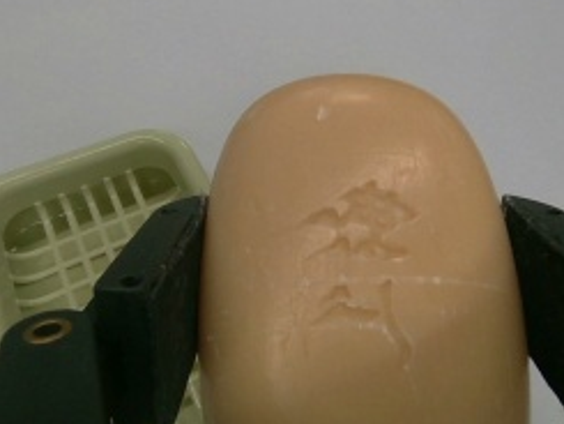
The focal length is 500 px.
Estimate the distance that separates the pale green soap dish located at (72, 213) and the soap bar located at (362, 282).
Approximately 152mm.

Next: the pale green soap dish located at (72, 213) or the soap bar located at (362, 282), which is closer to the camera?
That's the soap bar.

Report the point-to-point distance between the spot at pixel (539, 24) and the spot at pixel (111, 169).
Roughly 264mm.

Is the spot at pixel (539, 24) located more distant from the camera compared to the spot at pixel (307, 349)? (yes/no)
Yes

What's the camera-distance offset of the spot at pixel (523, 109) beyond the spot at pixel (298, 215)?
by 177mm

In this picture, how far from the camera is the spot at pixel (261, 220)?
82mm.

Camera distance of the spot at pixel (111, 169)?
The depth is 197mm.

